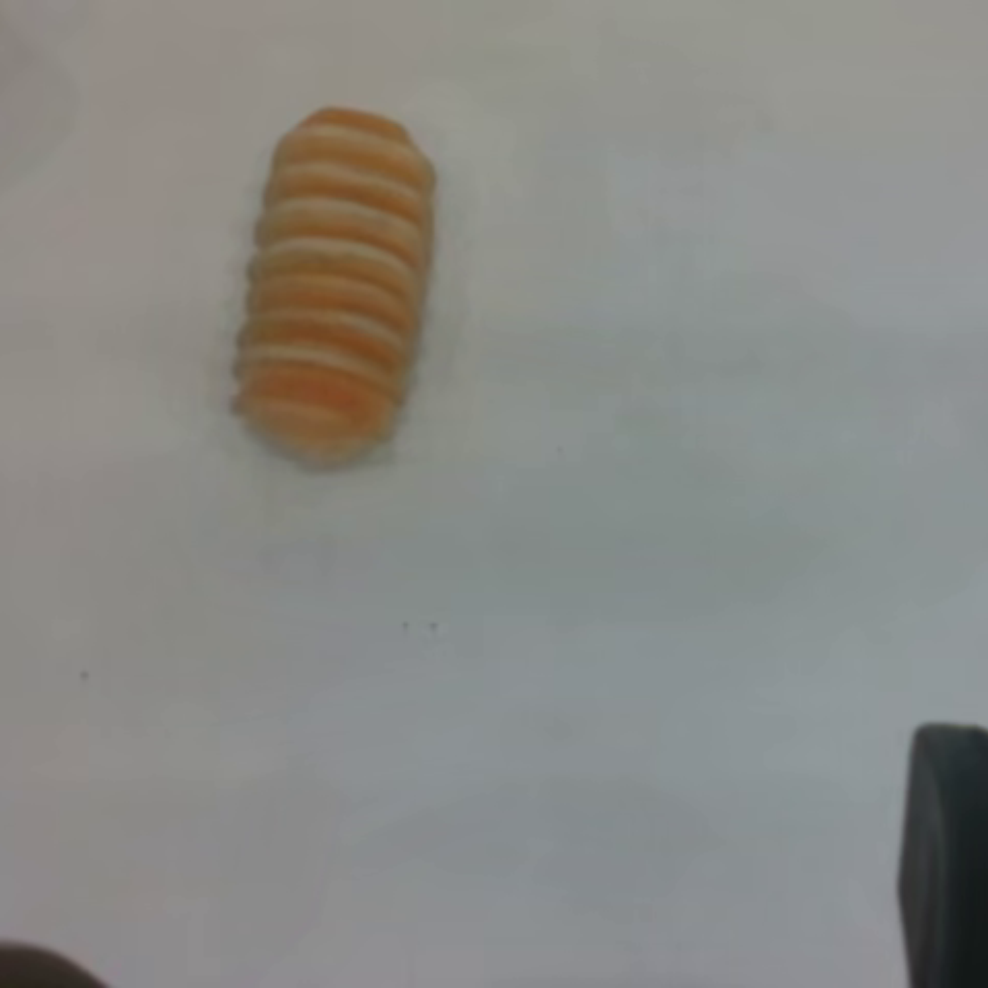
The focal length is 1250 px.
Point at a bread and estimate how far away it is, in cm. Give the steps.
Location: (338, 272)
Endpoints: (249, 274), (422, 301)
Apparent size = √((422 - 249)² + (301 - 274)²) = 175 px
Physical size ≈ 6.2 cm
Distance from the camera = focal length · physical size / apparent size = 1250 · 6.2 / 175 = 44.3 cm
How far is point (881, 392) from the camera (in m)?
0.490
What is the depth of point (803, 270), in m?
0.513
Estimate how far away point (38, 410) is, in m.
0.466
